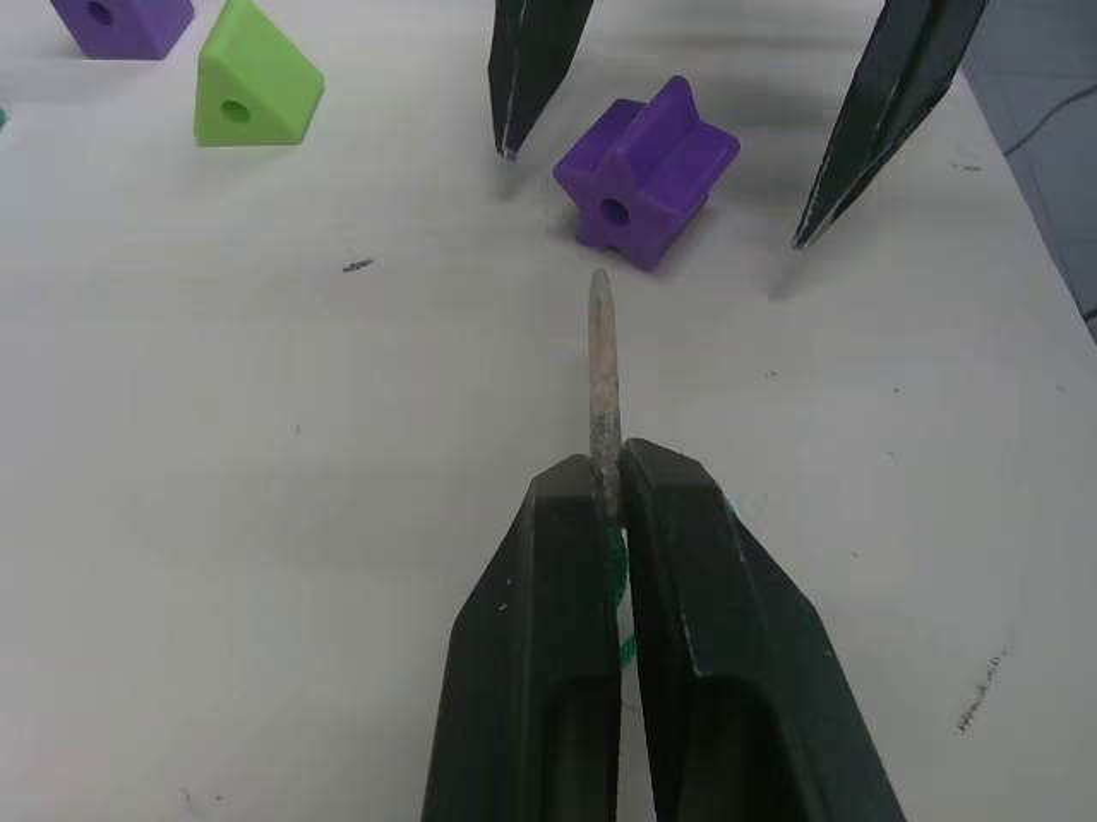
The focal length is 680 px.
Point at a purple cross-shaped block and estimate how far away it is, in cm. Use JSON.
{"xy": [645, 165], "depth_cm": 14.3}
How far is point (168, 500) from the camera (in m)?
0.136
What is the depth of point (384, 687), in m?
0.114
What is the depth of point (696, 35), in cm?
21.1
